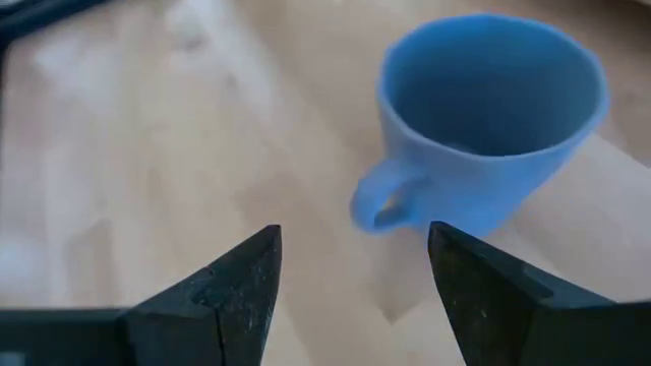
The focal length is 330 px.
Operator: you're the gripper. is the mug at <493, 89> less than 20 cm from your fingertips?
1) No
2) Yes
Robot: 2)
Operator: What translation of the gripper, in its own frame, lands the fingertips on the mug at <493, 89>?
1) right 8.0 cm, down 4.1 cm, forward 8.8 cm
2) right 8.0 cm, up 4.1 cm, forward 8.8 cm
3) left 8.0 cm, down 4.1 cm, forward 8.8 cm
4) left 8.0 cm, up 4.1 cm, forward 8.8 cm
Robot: 2)
